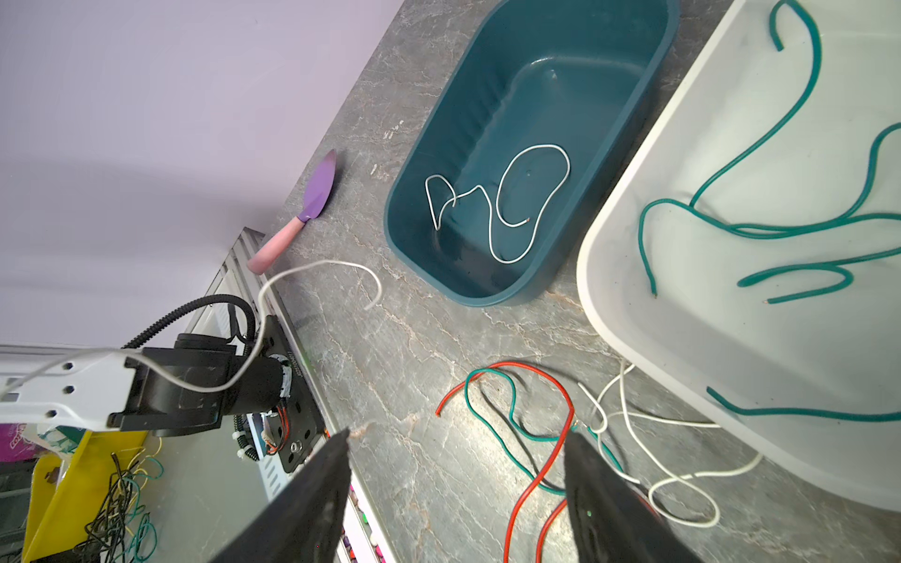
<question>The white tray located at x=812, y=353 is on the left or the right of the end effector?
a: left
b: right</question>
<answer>b</answer>
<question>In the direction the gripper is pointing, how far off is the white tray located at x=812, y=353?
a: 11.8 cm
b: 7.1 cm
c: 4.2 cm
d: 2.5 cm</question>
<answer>b</answer>
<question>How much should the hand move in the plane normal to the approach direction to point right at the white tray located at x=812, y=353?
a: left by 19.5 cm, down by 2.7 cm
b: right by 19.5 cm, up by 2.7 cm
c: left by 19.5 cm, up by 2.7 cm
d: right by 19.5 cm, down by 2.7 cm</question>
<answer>d</answer>
